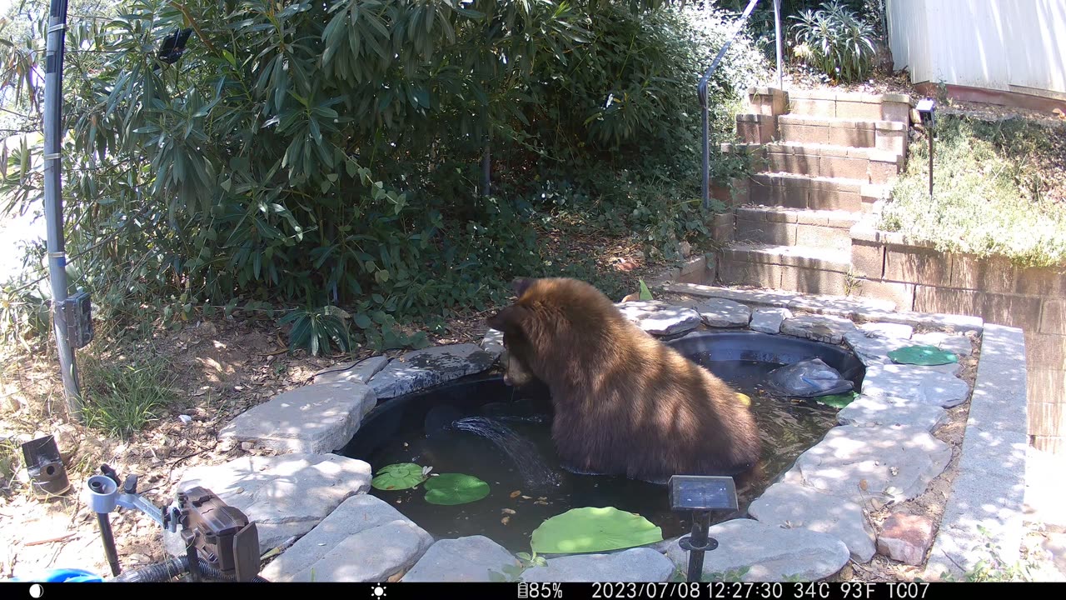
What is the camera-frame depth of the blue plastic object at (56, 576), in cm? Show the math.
Edge pixels: (7, 580), (103, 579)
Actual size parallel to the image plane ≈ 33.5 cm
Size in pixels = √((103 - 7)² + (580 - 579)²) = 96 px
Focal length ≈ 790 px
Distance = focal length · actual size / size in pixels = 790 · 33.5 / 96 = 275.7 cm
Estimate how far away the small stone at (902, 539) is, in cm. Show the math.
Edge pixels: (880, 529), (930, 545)
Actual size parallel to the image plane ≈ 21.9 cm
Size in pixels = √((930 - 880)² + (545 - 529)²) = 52 px
Distance = focal length · actual size / size in pixels = 790 · 21.9 / 52 = 332.7 cm
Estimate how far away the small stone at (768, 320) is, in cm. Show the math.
Edge pixels: (751, 315), (792, 316)
Actual size parallel to the image plane ≈ 31.7 cm
Size in pixels = √((792 - 751)² + (316 - 315)²) = 41 px
Distance = focal length · actual size / size in pixels = 790 · 31.7 / 41 = 610.8 cm
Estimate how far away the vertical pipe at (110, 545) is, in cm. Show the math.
Edge pixels: (101, 513), (116, 576)
Actual size parallel to the image plane ≈ 24.6 cm
Size in pixels = √((116 - 101)² + (576 - 513)²) = 65 px
Distance = focal length · actual size / size in pixels = 790 · 24.6 / 65 = 299.0 cm
